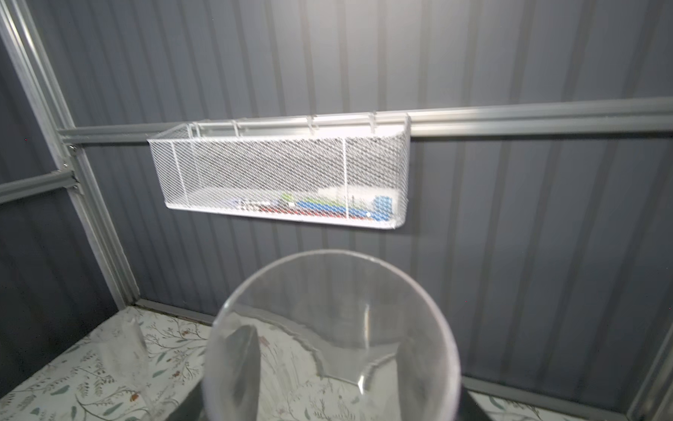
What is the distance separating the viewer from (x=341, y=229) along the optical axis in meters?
0.48

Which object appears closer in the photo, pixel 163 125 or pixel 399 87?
pixel 399 87

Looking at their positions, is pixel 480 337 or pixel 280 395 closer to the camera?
pixel 280 395

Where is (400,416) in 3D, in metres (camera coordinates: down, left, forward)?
(0.063, -0.021, 0.086)

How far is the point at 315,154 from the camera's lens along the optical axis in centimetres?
32.6

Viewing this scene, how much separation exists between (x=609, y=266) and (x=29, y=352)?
116.0 cm

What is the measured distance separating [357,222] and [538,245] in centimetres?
29.0

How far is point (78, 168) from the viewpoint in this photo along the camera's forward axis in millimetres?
628

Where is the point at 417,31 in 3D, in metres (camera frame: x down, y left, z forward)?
(-0.224, -0.108, 0.330)

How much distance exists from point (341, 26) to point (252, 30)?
0.15 meters

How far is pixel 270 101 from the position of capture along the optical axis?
429 mm

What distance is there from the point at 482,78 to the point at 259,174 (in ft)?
1.07

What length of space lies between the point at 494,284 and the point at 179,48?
2.213ft

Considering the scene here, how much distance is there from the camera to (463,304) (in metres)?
0.47

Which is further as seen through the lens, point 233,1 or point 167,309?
point 167,309

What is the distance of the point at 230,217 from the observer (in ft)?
1.85

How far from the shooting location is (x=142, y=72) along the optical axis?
486 millimetres

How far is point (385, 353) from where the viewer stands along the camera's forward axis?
0.10 metres

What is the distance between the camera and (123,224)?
0.69 metres

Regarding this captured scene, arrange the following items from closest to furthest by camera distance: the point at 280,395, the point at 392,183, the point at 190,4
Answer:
1. the point at 280,395
2. the point at 392,183
3. the point at 190,4

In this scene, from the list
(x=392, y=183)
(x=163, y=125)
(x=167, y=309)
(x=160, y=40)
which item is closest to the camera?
(x=392, y=183)

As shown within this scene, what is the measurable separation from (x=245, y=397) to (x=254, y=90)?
0.45 metres

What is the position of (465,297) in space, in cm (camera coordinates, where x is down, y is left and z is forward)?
(14.3, -22.8, 46.1)
